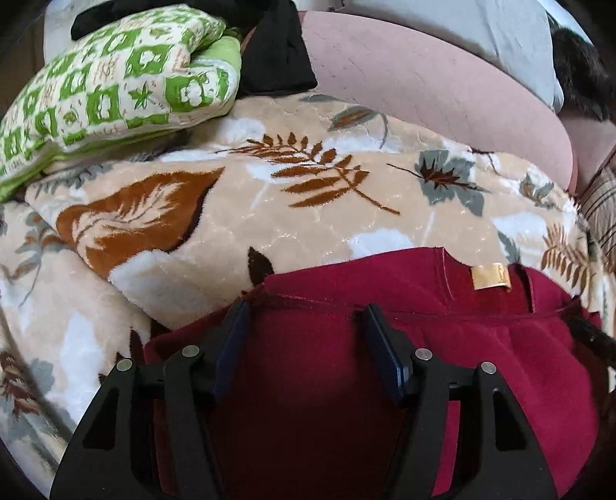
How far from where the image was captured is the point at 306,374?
9.6cm

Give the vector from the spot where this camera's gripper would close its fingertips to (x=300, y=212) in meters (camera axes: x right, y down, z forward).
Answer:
(-0.002, -0.063, 0.035)

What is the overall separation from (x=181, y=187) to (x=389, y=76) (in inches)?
11.12

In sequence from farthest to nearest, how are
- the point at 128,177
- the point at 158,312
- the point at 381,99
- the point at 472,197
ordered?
the point at 381,99
the point at 472,197
the point at 128,177
the point at 158,312

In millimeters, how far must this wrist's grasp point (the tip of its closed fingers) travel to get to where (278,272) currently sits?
28

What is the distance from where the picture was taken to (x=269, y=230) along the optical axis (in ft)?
0.508

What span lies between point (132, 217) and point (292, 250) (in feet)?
0.391

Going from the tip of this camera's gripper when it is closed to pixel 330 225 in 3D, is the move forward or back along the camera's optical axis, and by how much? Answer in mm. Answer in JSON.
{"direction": "forward", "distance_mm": 32}

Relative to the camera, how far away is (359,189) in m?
0.184

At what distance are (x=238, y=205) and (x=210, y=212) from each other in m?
0.021

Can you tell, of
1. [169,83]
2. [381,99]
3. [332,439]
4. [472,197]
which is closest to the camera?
[332,439]

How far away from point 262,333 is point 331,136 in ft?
0.785

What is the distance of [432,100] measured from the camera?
242 millimetres

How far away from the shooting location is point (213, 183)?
0.557ft

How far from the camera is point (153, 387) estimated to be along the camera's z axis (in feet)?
0.192

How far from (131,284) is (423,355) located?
147 mm

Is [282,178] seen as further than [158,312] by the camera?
Yes

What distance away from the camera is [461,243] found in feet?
0.542

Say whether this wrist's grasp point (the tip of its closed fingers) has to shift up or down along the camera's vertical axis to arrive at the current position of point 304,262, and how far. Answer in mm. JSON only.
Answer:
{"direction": "up", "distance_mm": 29}

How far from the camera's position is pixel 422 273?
137mm

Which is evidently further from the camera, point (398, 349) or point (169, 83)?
point (169, 83)

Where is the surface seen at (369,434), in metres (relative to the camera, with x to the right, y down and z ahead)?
(0.027, 0.077, 0.076)

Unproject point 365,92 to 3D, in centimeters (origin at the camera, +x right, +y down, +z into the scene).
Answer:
(7.8, -20.3, 24.6)

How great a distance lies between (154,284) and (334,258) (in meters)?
0.108

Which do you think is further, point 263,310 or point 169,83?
point 169,83

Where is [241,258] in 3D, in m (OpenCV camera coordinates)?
(-0.037, 0.004, 0.138)

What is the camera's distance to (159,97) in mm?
145
